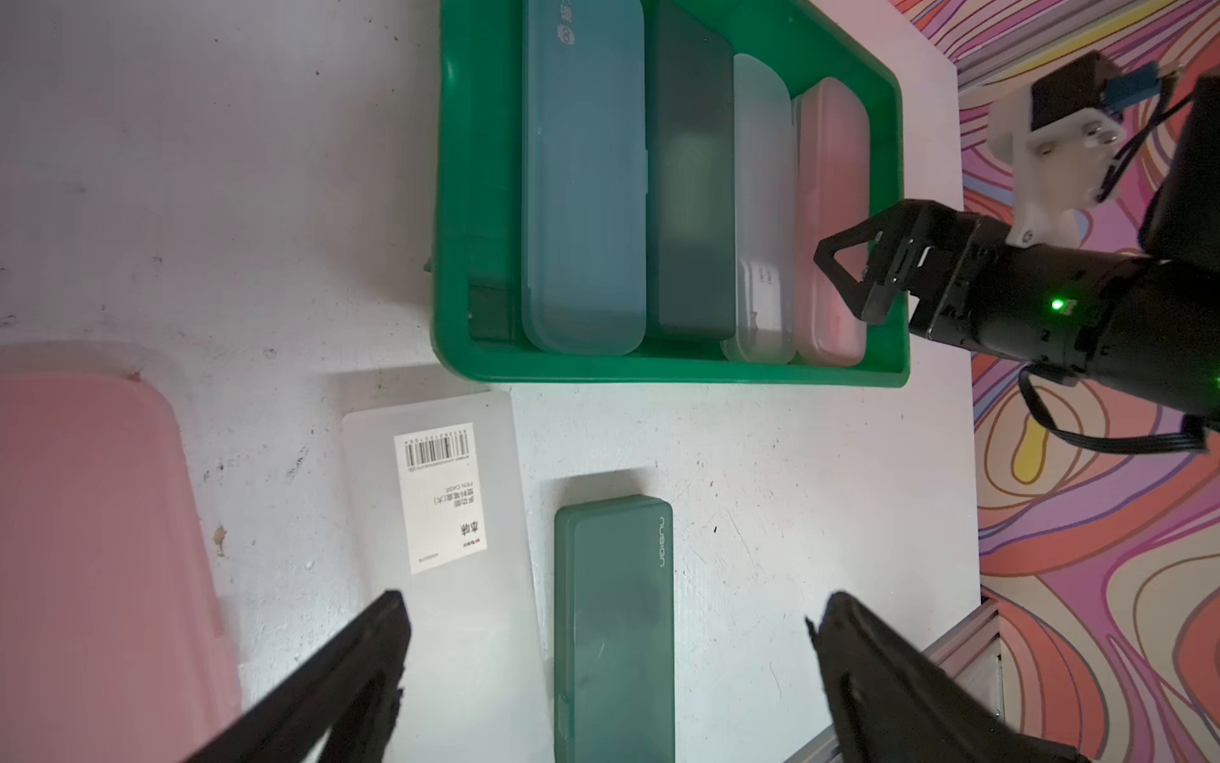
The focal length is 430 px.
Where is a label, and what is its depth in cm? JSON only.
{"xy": [438, 459], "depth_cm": 18.5}
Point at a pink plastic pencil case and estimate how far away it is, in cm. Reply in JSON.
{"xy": [832, 117], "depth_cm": 33.6}
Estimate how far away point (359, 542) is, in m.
0.173
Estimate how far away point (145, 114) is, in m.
0.158
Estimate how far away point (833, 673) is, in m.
0.087
